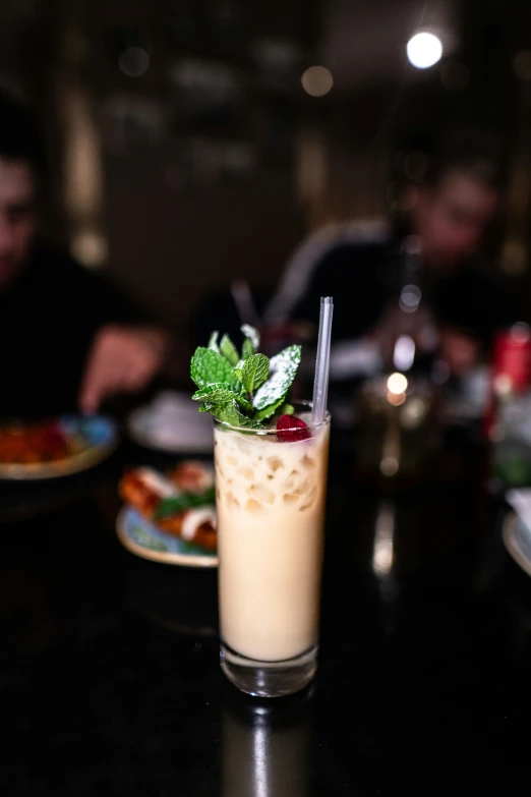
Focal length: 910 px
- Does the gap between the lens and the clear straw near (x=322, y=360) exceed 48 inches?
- no
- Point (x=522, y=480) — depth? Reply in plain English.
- The depth is 30.4 inches.
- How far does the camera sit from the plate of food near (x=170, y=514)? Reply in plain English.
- That's 26.8 inches.
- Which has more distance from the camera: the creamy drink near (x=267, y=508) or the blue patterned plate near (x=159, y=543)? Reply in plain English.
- The blue patterned plate lies farther out.
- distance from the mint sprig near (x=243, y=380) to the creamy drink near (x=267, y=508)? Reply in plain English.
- Best guess: 2.9 inches.
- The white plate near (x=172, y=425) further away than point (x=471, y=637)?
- yes
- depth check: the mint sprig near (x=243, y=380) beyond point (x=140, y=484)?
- no
